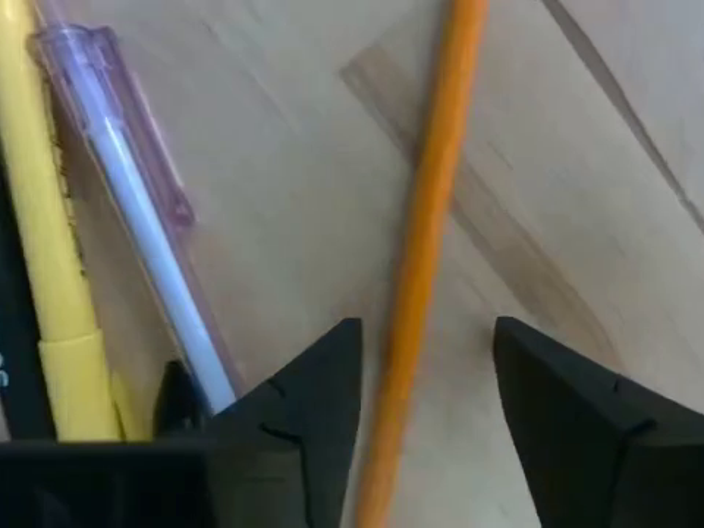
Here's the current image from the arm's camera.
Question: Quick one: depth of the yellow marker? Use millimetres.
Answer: 100 mm.

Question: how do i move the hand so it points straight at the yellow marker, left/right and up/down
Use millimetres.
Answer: Left by 79 mm, up by 7 mm.

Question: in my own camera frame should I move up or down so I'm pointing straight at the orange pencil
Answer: Down.

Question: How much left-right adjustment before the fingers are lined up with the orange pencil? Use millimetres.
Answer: Left by 15 mm.

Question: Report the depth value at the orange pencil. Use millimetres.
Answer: 115 mm.

